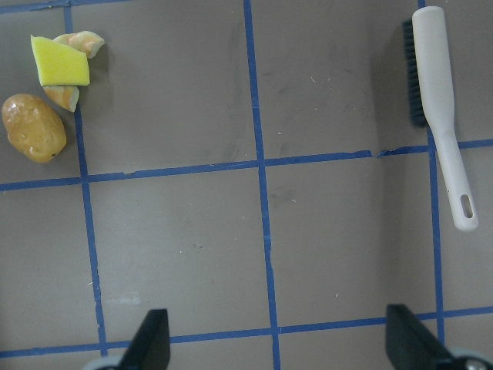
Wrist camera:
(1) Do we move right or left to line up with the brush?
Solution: right
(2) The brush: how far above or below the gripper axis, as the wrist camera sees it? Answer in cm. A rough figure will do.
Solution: up 13 centimetres
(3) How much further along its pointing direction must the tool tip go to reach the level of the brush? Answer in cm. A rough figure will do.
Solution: ~29 centimetres
